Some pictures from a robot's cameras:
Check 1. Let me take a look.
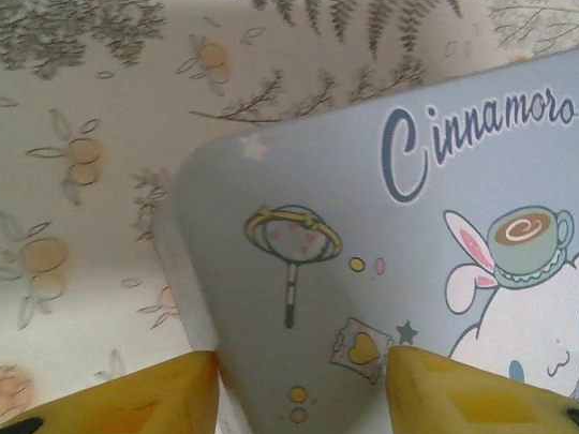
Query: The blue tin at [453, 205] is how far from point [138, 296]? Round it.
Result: Straight line: 11 cm.
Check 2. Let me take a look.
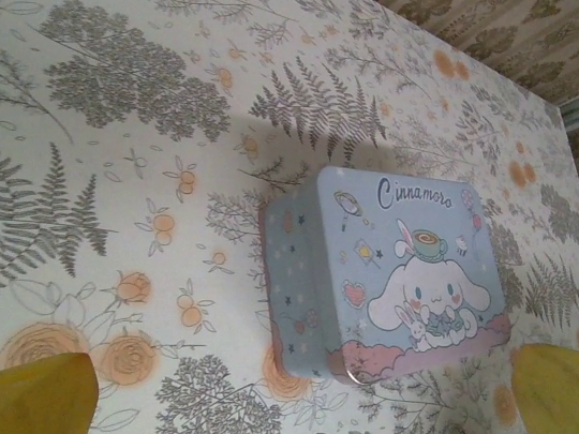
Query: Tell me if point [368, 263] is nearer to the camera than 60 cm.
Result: yep
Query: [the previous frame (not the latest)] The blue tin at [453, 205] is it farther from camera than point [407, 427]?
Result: yep
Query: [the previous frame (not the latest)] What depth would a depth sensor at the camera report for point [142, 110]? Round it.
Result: I'd say 15 cm.
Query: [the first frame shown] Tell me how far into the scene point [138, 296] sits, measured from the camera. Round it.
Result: Estimated at 15 cm.
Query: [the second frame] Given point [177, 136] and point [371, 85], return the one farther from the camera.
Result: My answer is point [371, 85].
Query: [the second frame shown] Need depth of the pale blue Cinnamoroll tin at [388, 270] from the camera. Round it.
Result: About 26 cm.
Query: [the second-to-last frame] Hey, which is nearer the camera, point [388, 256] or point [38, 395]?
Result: Point [388, 256] is the nearer one.
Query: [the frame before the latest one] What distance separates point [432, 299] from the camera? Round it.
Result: Looks like 10 cm.
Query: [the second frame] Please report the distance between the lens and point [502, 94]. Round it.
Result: It's about 61 cm away.
